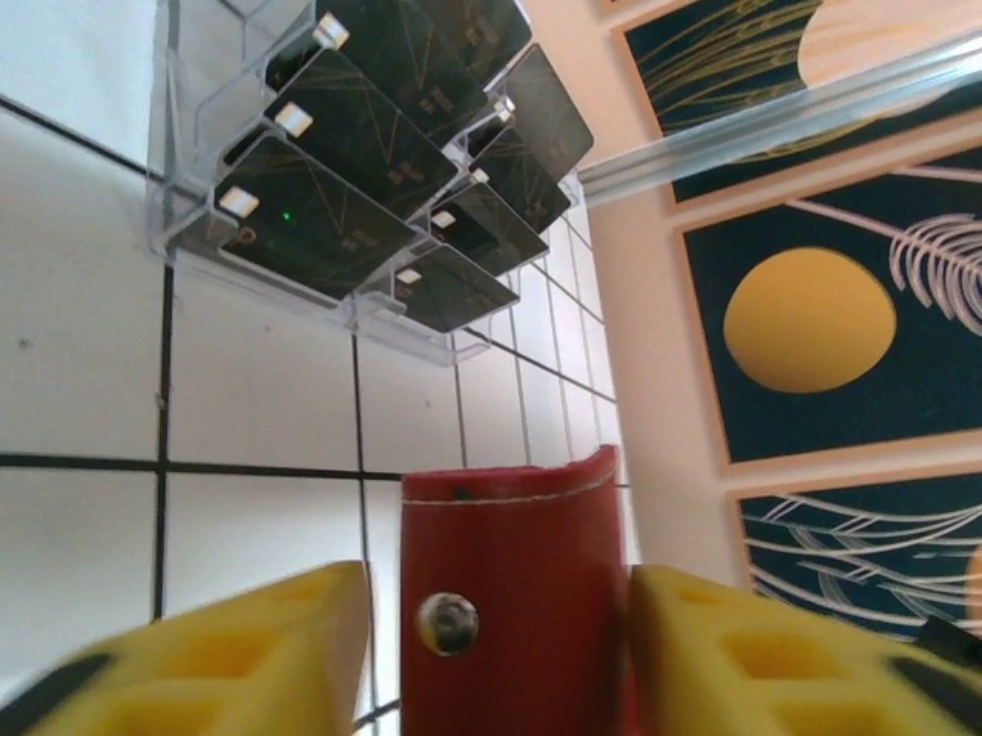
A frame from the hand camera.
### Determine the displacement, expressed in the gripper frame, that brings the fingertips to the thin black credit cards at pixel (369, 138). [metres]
0.047 metres left, 0.050 metres up, 0.172 metres forward

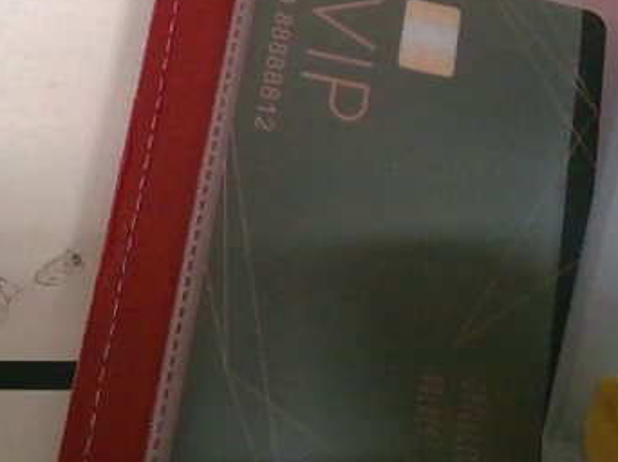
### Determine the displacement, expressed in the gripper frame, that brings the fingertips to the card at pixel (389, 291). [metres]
0.021 metres right, 0.012 metres up, 0.010 metres forward

